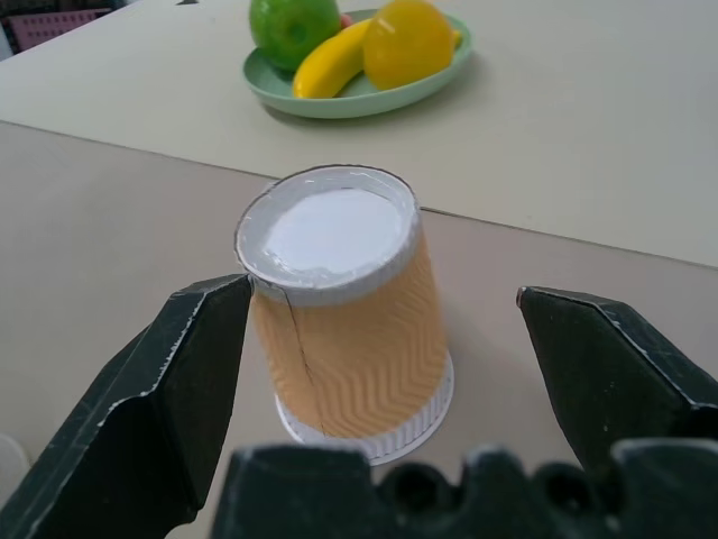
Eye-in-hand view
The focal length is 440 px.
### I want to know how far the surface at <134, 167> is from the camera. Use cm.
33.4 cm.

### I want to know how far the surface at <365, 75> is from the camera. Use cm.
36.9 cm.

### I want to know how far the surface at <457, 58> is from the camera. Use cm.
33.6 cm.

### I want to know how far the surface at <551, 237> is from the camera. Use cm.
21.8 cm.

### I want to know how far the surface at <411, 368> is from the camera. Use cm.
13.5 cm.

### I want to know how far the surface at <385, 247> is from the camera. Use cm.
11.5 cm.

